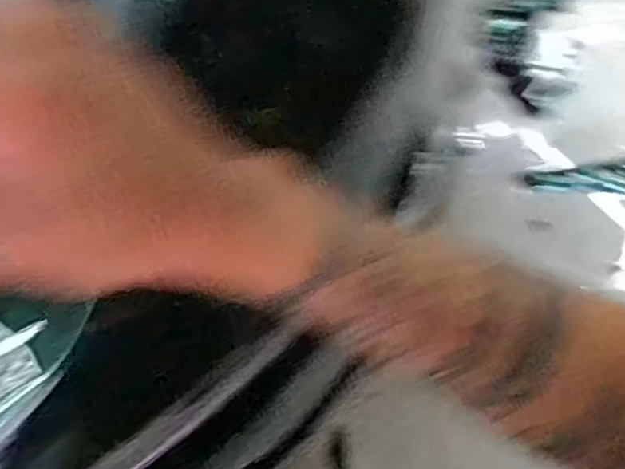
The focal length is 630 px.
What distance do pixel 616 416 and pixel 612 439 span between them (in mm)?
11

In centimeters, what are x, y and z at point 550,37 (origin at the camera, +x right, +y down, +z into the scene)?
(50.2, -41.5, 123.5)

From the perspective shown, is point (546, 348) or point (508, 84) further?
point (508, 84)

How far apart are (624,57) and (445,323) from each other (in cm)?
109.8

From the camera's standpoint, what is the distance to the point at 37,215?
0.612 ft

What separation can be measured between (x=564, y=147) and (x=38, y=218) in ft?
3.553

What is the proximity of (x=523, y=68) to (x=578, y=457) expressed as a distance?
1.029 m

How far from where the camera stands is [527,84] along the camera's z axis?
114.0 cm

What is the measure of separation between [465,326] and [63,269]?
0.128 metres

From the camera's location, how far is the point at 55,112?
0.181 m

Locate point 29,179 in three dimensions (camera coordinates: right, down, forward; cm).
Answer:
(-6.9, -1.5, 18.1)

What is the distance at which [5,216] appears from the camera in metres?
0.182

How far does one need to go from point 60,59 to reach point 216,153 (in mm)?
62

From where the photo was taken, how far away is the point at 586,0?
4.593 feet

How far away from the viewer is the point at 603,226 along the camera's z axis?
3.024ft

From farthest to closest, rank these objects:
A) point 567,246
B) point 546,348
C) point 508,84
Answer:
1. point 508,84
2. point 567,246
3. point 546,348

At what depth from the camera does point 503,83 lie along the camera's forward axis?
3.702ft

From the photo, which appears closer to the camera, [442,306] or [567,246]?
[442,306]

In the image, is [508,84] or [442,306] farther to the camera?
[508,84]

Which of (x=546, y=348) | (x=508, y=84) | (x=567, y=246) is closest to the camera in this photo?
(x=546, y=348)

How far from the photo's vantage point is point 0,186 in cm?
17.8

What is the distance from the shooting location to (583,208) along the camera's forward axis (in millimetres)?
946

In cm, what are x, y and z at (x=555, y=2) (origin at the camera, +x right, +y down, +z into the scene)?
(52.8, -50.6, 126.7)
